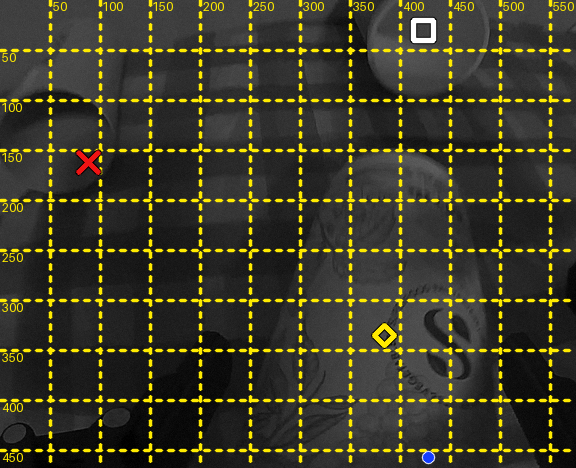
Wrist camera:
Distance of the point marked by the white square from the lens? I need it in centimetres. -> 27.1 cm
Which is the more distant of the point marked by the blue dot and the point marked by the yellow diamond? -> the point marked by the yellow diamond
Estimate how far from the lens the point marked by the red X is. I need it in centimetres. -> 21.9 cm
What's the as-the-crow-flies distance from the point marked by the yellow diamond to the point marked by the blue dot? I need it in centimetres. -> 3.2 cm
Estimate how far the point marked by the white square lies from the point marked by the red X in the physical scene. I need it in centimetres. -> 25.9 cm
